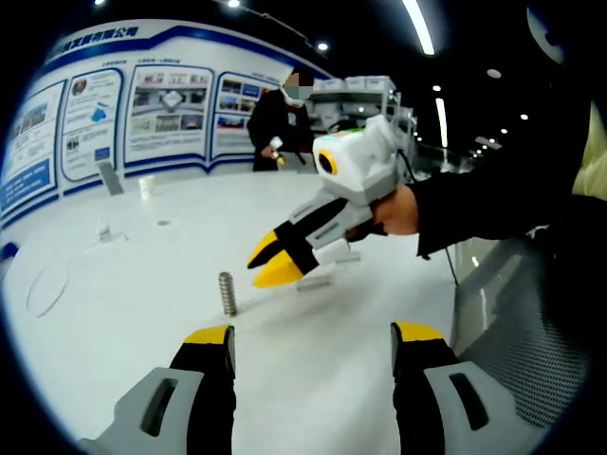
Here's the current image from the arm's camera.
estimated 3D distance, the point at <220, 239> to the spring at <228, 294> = 20.8cm.
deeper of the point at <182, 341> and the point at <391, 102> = The point at <391, 102>.
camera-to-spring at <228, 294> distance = 19.6cm.
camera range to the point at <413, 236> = 50.8cm.
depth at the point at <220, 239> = 37.6cm.
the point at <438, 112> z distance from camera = 357.1cm.
